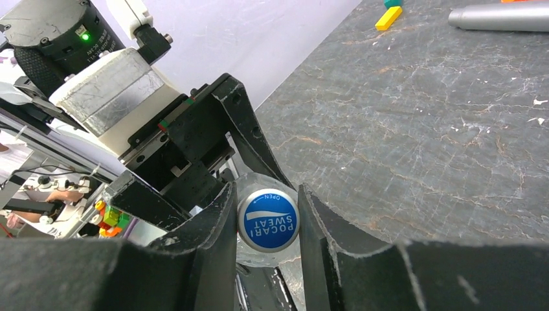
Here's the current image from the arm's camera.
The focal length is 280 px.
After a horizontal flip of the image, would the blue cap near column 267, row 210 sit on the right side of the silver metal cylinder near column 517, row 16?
yes
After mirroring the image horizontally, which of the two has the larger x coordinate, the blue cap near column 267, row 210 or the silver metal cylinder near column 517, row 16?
the blue cap
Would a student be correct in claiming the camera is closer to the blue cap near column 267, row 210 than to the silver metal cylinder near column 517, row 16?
yes
